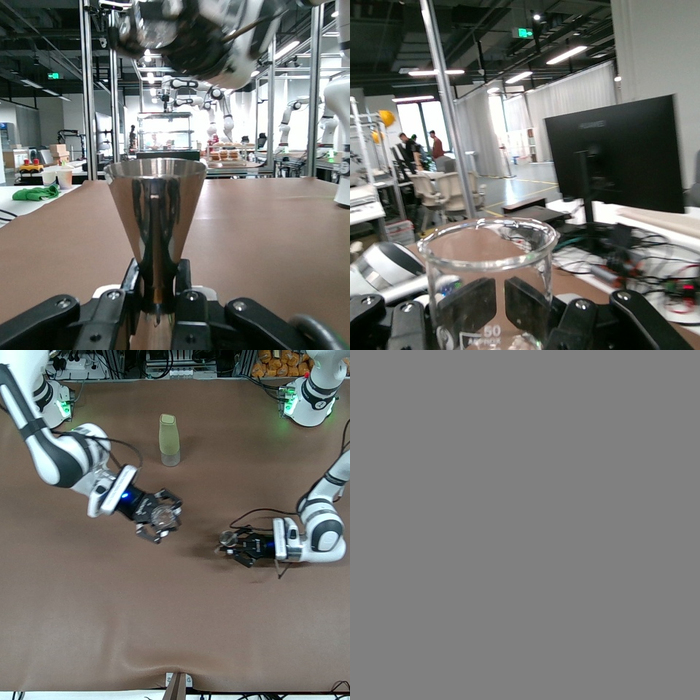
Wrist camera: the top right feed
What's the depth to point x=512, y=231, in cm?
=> about 13 cm
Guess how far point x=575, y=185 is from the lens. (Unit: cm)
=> about 107 cm
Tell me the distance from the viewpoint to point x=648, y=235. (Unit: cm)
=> about 96 cm
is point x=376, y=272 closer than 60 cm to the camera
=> yes
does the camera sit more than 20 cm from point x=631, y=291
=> no
